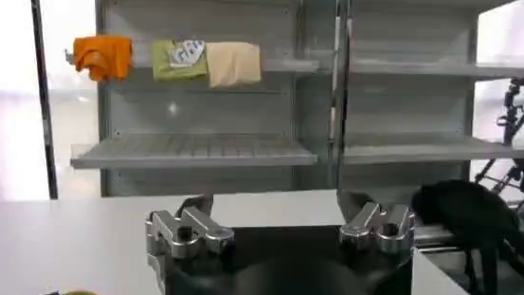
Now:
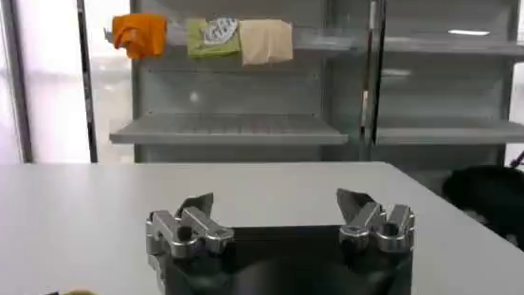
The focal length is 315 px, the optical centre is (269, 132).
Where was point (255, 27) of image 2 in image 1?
[222, 50]
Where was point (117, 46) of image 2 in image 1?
[78, 69]
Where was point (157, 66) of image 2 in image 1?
[124, 87]
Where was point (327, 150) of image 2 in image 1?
[296, 169]
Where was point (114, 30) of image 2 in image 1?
[75, 53]
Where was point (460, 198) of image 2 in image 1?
[428, 213]
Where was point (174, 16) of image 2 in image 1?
[142, 36]
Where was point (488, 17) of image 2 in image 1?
[449, 38]
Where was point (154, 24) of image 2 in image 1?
[119, 46]
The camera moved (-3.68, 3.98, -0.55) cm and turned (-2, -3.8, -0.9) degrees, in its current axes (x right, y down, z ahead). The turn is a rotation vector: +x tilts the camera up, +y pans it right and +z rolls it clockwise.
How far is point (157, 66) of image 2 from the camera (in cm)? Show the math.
Same point in image 1: (124, 87)
Lens distortion: small
With the camera's turn undone = (124, 87) rotated by (2, 3.8, 0.9) degrees = (149, 75)
Parallax in y = 75 − 66 = 9 px, too small to triangulate
Estimated depth ≈ 148.6 cm
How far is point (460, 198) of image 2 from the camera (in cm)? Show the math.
Same point in image 1: (428, 213)
Lens distortion: small
With the camera's turn undone = (428, 213) rotated by (2, 3.8, 0.9) degrees = (452, 207)
Parallax in y = 207 − 198 = 9 px, too small to triangulate
Estimated depth ≈ 142.7 cm
